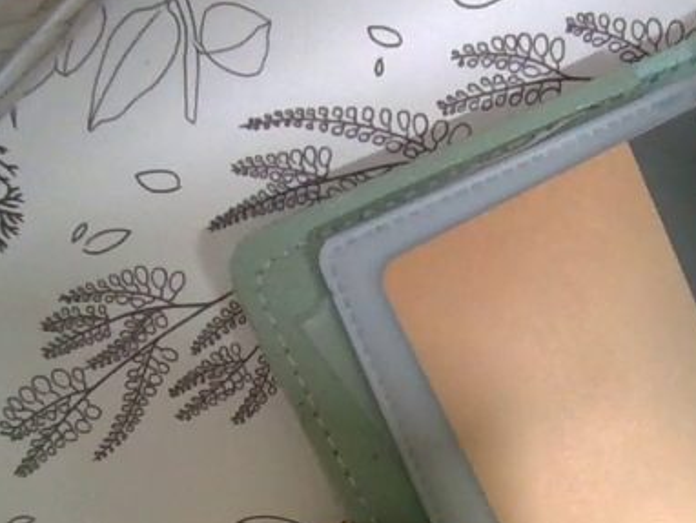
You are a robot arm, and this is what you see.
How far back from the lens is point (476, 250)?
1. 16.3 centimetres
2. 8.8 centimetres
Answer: 2
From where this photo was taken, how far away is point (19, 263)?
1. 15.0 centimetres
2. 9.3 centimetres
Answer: 2
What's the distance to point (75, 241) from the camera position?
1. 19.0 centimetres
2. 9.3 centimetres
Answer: 2
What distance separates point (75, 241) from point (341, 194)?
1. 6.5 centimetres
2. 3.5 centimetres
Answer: 2
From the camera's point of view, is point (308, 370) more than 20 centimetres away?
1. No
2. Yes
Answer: 1
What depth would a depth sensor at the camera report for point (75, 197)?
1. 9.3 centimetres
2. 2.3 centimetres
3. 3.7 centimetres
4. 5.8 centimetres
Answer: 1
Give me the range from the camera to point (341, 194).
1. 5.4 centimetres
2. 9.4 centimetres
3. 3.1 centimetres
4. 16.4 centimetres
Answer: 2
